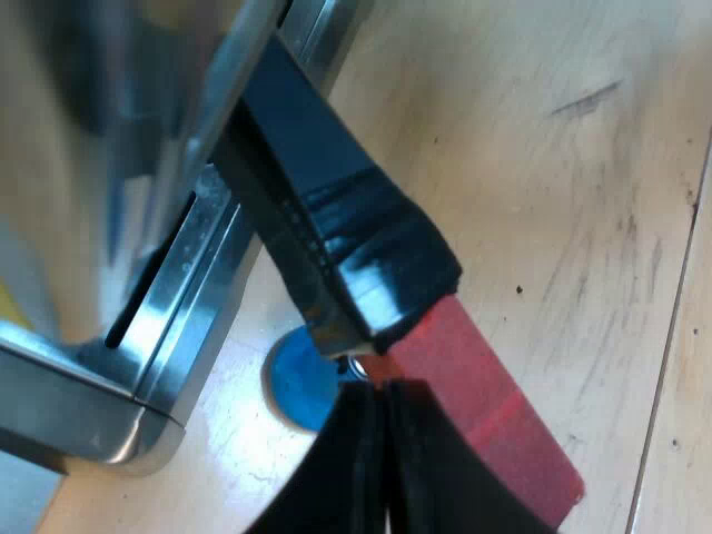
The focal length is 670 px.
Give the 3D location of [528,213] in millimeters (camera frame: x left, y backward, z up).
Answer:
(-93, -382, 40)

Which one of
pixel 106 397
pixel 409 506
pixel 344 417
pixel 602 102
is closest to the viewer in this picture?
pixel 409 506

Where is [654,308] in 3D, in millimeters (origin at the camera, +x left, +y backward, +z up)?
(-170, -399, -15)

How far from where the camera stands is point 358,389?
111 millimetres

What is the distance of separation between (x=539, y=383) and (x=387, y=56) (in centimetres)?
19.6

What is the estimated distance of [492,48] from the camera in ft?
1.32

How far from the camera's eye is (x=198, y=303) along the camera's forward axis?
0.25m

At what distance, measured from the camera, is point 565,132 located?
40.7 cm

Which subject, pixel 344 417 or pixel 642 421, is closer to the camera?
pixel 344 417

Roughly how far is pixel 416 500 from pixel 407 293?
0.05 m

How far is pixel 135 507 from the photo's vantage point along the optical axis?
0.890 feet

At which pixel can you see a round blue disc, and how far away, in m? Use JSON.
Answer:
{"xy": [292, 384], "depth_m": 0.290}

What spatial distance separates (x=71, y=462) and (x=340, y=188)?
15.7cm

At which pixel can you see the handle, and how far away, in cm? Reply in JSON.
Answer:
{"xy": [356, 223], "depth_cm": 12.2}

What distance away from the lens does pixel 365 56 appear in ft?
1.21

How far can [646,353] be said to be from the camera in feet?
1.27

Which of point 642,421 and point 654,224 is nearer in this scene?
point 642,421

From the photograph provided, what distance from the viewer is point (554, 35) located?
0.42m

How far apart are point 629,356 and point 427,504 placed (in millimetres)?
337

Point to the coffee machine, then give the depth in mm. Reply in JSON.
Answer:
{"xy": [167, 302], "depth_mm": 240}
